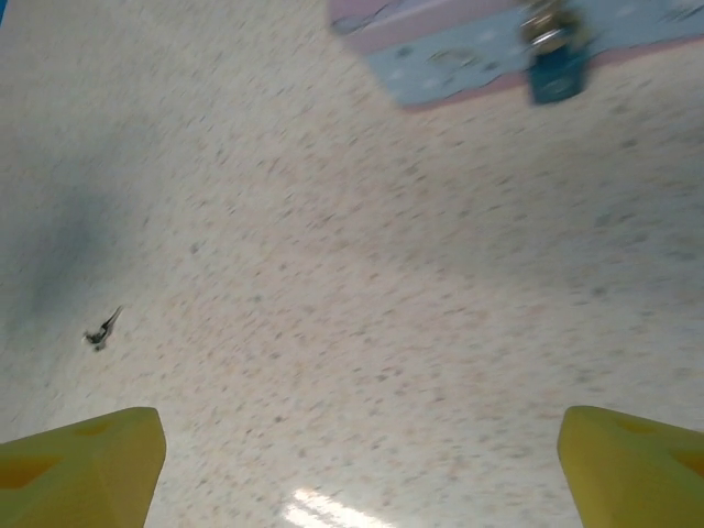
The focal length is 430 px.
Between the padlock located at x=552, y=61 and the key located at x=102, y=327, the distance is 0.36m.
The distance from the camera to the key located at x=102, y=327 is 0.34m.
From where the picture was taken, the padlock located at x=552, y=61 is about 0.18m away.
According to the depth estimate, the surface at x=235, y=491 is 0.26m from the camera.
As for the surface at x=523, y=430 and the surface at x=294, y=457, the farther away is the surface at x=294, y=457.
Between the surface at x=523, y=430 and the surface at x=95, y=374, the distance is 0.32m.
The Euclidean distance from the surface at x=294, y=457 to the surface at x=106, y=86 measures 0.38m.
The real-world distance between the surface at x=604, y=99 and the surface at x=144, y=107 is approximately 0.35m.
